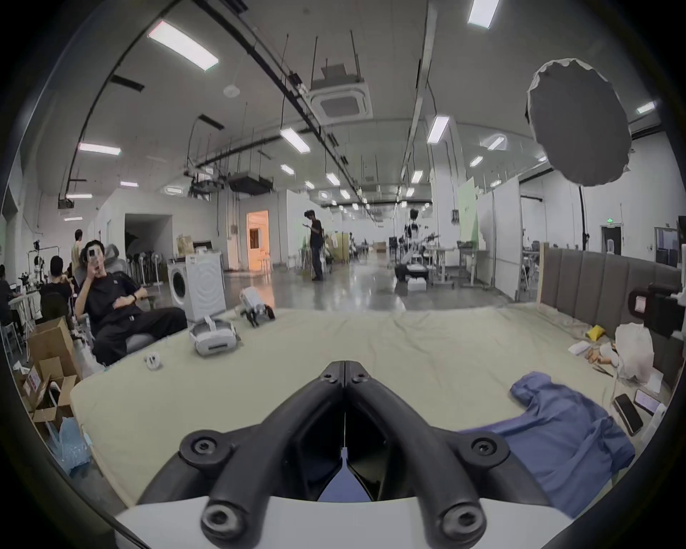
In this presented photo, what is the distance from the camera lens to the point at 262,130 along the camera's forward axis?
4573mm

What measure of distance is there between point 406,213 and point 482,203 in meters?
3.763

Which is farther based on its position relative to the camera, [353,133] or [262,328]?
[353,133]

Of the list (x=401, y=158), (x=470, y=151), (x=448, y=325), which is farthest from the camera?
(x=401, y=158)

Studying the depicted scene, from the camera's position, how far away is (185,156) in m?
4.610

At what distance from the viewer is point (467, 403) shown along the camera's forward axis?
1.172 feet

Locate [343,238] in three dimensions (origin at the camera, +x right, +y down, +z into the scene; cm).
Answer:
(1.2, -130.2, 709.4)

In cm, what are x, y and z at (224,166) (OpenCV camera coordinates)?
(-437.9, -397.5, 591.9)

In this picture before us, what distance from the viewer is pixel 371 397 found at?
0.073 metres

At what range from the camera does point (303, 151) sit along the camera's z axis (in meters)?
4.616

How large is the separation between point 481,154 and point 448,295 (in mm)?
5997

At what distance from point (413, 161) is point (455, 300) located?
5.622 metres

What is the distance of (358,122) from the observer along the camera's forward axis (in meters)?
5.265

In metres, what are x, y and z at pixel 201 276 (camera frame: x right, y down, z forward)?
(-1.776, 0.014, 2.142)

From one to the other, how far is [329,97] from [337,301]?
331.9 cm

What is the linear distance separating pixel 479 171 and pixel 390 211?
12.471 ft

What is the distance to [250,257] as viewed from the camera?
22.983 ft

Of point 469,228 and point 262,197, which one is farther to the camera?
point 262,197

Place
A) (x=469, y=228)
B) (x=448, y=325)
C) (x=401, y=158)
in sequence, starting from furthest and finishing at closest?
1. (x=401, y=158)
2. (x=469, y=228)
3. (x=448, y=325)

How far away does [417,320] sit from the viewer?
0.916m

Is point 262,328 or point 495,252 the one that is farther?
point 495,252

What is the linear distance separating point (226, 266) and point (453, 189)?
8.100 m

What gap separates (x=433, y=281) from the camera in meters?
3.756
